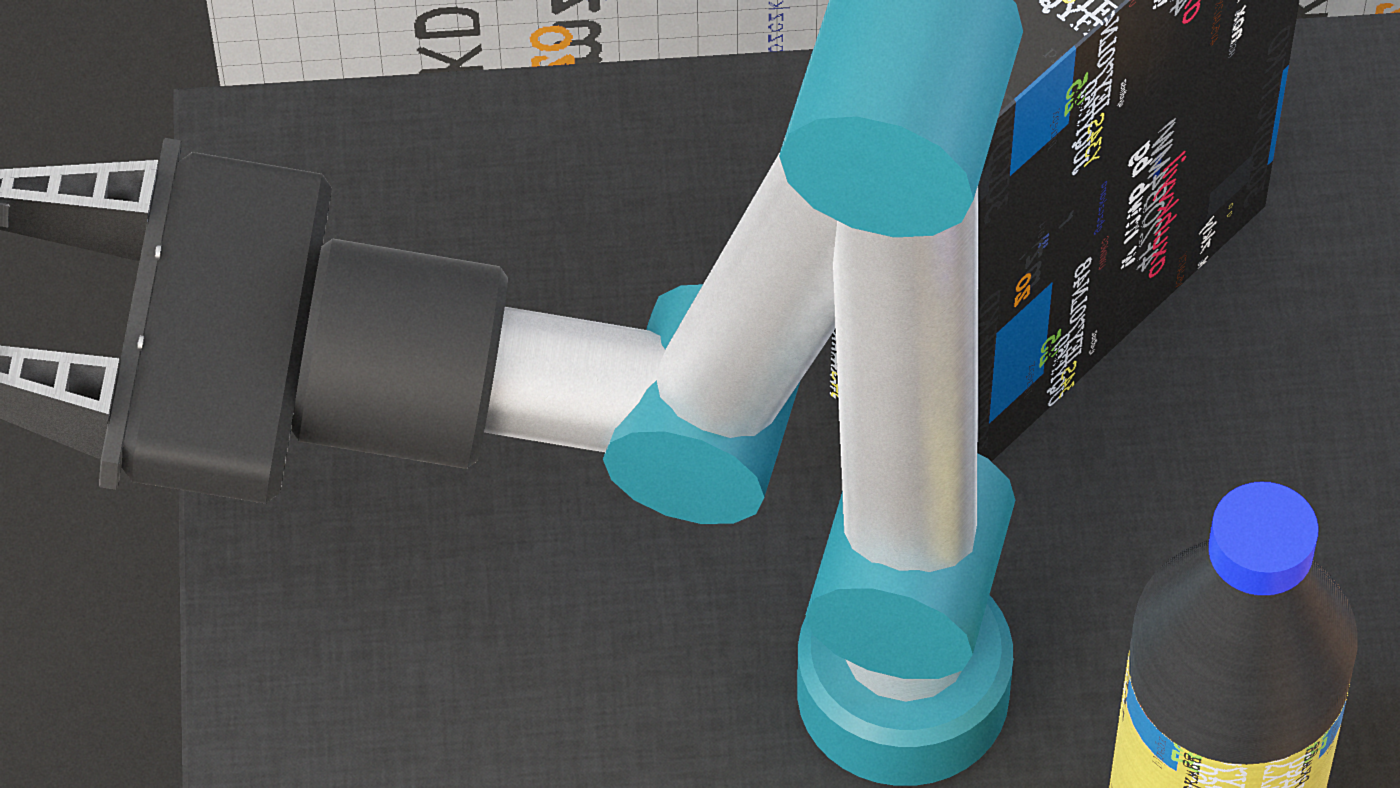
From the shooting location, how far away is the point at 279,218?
1.495 meters

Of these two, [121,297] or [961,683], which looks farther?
[121,297]

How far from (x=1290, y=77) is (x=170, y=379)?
17.48 inches

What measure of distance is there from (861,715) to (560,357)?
0.493ft

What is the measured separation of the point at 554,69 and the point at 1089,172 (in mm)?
262

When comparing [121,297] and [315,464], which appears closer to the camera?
[315,464]

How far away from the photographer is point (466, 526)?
1570 millimetres

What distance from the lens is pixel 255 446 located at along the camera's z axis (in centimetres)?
145.2

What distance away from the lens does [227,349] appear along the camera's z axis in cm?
146.8

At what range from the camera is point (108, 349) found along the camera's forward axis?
2.618m

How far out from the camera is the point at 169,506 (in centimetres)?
256.3

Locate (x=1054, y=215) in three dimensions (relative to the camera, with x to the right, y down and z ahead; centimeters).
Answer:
(11.3, -5.7, 148.4)

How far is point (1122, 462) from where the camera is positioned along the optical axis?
1.581 m

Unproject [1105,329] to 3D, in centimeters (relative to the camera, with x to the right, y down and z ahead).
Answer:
(13.8, -2.2, 158.7)

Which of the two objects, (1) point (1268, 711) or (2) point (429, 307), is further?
(2) point (429, 307)

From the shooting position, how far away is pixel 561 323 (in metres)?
1.485

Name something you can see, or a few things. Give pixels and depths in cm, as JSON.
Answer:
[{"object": "bottle", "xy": [1238, 656], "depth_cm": 135.2}]

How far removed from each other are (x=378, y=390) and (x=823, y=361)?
8.02 inches
